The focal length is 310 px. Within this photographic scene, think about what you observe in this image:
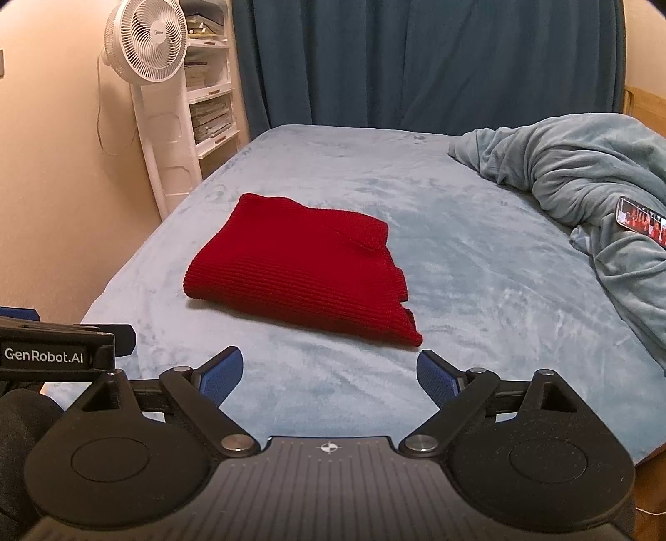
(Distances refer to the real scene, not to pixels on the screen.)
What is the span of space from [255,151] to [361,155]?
0.414m

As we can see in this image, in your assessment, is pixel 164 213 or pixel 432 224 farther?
pixel 164 213

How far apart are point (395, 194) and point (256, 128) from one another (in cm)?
105.2

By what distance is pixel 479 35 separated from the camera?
97.6cm

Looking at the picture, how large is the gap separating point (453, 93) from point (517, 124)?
1.190ft

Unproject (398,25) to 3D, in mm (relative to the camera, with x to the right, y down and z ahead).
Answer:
(309, -1178, 1049)

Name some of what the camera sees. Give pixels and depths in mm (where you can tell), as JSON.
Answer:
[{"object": "light blue bed", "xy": [479, 266], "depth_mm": 517}, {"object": "phone", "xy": [641, 219]}, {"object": "red knitted garment", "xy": [304, 271], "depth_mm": 430}, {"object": "crumpled blue-grey blanket", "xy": [583, 175], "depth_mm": 538}, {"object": "white fan", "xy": [146, 42]}]

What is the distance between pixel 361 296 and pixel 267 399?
0.587 ft

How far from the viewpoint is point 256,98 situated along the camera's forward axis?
1340 millimetres

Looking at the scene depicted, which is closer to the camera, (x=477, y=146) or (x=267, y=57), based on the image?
(x=477, y=146)

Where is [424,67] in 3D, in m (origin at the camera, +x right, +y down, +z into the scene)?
(0.432, -0.998, 1.160)

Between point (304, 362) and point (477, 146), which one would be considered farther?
point (477, 146)

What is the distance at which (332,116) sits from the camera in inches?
54.41

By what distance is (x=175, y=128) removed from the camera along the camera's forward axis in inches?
39.50

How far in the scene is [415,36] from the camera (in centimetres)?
107.2

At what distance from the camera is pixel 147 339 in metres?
0.371

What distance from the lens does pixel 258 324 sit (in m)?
0.407

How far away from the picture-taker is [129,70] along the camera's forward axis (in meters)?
0.583
